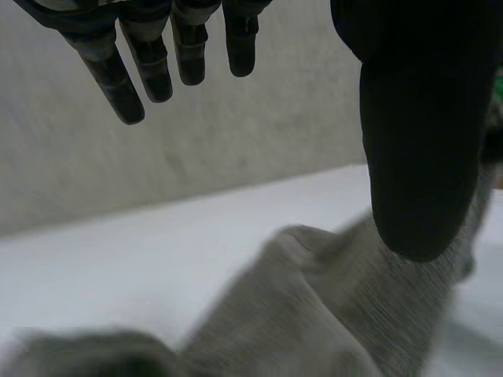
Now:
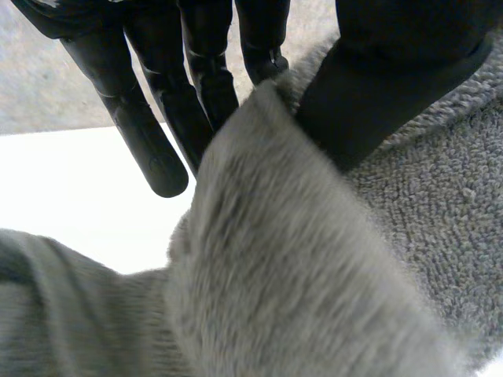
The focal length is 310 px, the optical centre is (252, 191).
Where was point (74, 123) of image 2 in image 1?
[86, 216]
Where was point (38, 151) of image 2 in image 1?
[56, 246]
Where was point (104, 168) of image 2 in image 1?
[115, 254]
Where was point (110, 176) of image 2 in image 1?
[120, 260]
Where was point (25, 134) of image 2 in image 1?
[44, 231]
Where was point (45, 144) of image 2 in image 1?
[61, 238]
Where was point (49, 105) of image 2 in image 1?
[64, 203]
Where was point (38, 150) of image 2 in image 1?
[56, 244]
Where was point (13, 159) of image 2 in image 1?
[35, 255]
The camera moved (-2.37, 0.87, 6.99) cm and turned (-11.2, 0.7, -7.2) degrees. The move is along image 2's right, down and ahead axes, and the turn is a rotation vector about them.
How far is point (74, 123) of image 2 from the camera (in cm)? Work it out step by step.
Match in image 1: (86, 216)
Lens distortion: small
With the camera's turn undone = (86, 216) rotated by (11.2, -0.7, 7.2) degrees = (81, 134)
Shift in y = 134 - 123 = 11 px
Pixels from centre = 134 - 191 = -57 px
Depth = (focal length * move down - pixels from centre * move ahead) / shift = (310 * 0.87 - (-57) * 6.99) / 11 = (269.7 - (-398.43)) / 11 = 668.13 / 11 = 60.7 cm
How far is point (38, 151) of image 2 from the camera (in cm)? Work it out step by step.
Match in image 1: (56, 246)
Lens distortion: small
With the camera's turn undone = (56, 246) rotated by (11.2, -0.7, 7.2) degrees = (51, 160)
Shift in x = 51 - 38 = 13 px
Pixels from centre = 51 - 252 = -201 px
Depth = (focal length * move right - pixels from centre * move ahead) / shift = (310 * (-2.37) - (-201) * 6.99) / 13 = (-734.7 - (-1404.99)) / 13 = 670.29 / 13 = 51.6 cm
